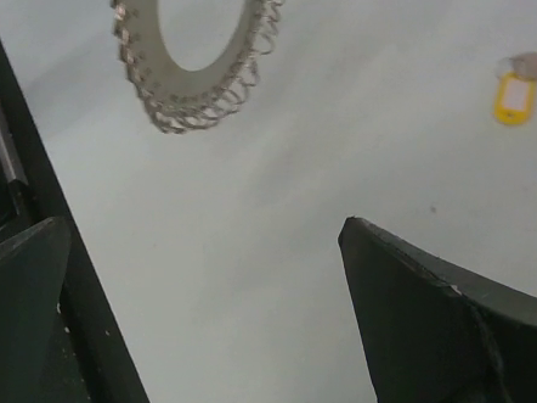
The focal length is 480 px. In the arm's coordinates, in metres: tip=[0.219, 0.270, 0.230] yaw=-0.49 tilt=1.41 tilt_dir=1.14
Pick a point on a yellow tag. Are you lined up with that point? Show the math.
Yellow tag: pixel (514, 98)
Spot straight below the gripper: (315, 341)
Gap right in the image ≈ 0.163 m
Gap up in the image ≈ 0.154 m
Image right, in the arm's axes = (cos(yaw), sin(yaw)) = (cos(-0.49), sin(-0.49)) = (0.882, -0.471)
Image up, in the arm's axes = (-sin(yaw), cos(yaw)) = (0.471, 0.882)
Move = gap right × image right + gap up × image up = 0.163 × (0.882, -0.471) + 0.154 × (0.471, 0.882) = (0.216, 0.059) m
Target = tip + move = (0.219, 0.270) + (0.216, 0.059) = (0.435, 0.329) m
Distance to move = √(0.216² + 0.059²) = 0.224 m
Lined up (within 0.02 m)? 0.224 ≥ 0.02, so no
